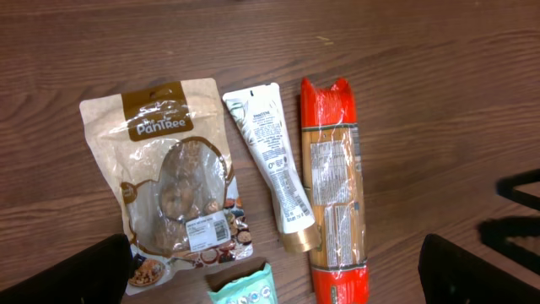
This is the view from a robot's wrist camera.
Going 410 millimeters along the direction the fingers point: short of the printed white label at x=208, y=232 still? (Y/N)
N

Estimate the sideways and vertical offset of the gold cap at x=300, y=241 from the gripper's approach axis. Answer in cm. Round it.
Right 3 centimeters, down 16 centimeters

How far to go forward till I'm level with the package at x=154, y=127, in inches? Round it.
9 inches

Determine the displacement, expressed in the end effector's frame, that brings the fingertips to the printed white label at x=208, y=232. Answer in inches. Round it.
Left 3 inches, down 6 inches, forward 7 inches

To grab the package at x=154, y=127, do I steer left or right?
Left

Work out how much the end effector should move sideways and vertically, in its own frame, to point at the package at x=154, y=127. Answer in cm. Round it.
Left 13 centimeters, down 4 centimeters

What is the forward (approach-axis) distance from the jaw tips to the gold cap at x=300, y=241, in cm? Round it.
17 centimeters

